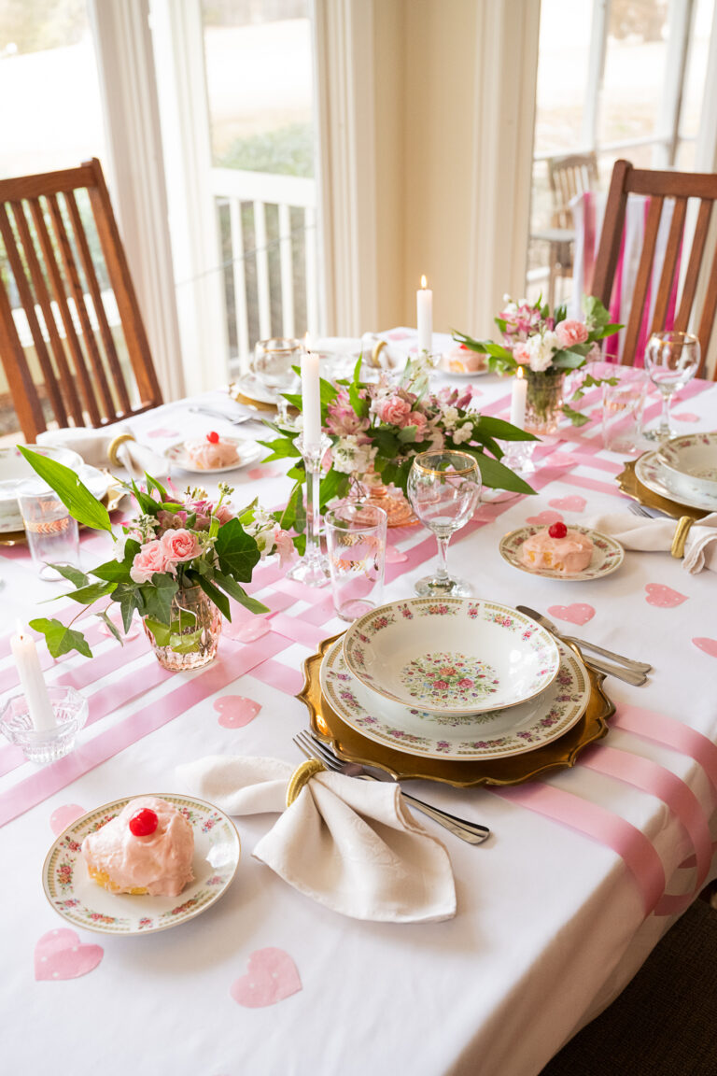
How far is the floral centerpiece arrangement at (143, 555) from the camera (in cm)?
92.3
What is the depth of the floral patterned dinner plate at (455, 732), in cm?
83.2
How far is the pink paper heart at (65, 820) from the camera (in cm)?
77.6
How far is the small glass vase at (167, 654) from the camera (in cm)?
96.4
